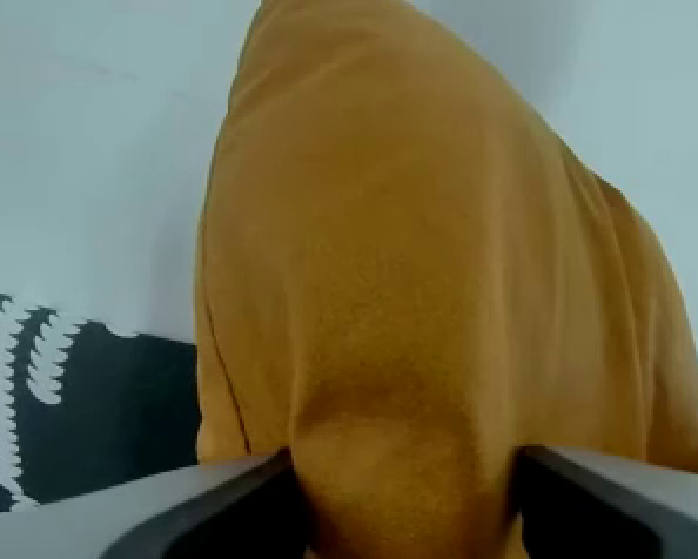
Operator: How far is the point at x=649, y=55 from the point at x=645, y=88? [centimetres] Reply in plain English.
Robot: The point at x=645, y=88 lies at a distance from the point at x=649, y=55 of about 6.0 centimeters.
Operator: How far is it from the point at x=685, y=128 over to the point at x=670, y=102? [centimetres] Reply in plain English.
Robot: Measured in 3D, the distance from the point at x=685, y=128 to the point at x=670, y=102 is 8.1 centimeters.
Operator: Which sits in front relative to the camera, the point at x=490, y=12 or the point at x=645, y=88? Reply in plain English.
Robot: For the point at x=490, y=12 versus the point at x=645, y=88, closer to the camera is the point at x=490, y=12.
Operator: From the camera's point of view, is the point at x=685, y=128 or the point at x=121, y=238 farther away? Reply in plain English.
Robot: Ranking the point at x=121, y=238 and the point at x=685, y=128 by depth, the farther comes out as the point at x=685, y=128.
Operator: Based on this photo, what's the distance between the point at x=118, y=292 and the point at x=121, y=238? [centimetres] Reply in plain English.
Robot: As the crow flies, the point at x=118, y=292 to the point at x=121, y=238 is 6.9 centimeters.
